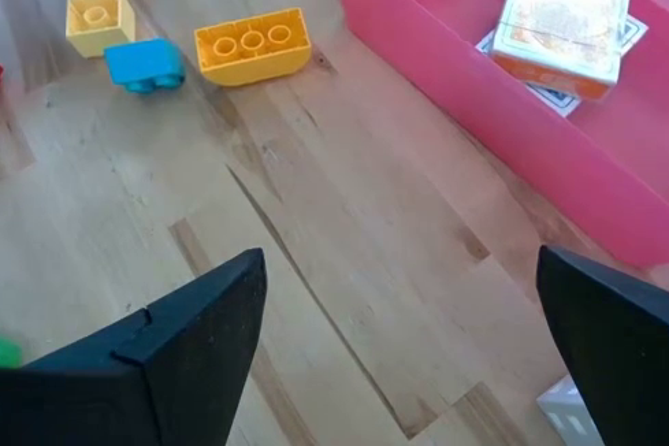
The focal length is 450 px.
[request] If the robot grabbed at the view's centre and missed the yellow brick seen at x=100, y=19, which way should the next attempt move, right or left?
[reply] Left
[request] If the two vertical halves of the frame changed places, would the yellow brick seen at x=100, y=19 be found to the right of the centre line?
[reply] Yes
